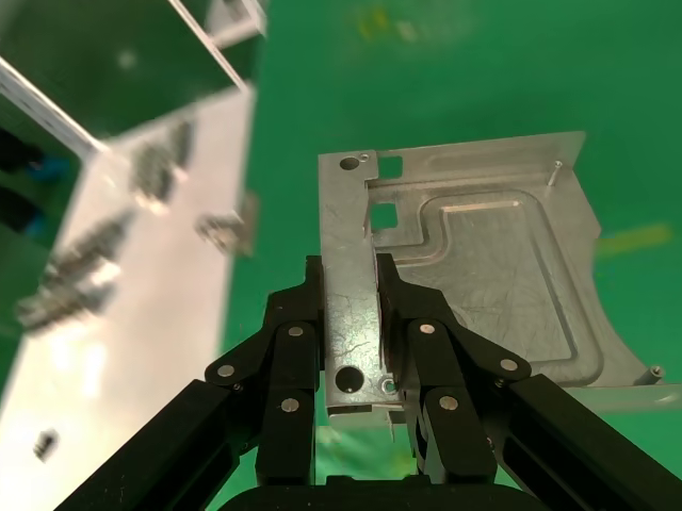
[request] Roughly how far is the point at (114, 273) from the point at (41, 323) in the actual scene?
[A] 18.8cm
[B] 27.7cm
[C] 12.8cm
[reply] C
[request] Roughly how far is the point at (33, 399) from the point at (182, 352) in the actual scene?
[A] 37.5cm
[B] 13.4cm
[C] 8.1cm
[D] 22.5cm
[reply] D
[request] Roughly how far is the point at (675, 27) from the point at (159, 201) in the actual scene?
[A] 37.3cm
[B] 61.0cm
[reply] B
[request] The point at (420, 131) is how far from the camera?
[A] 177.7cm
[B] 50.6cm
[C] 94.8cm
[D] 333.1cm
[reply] B
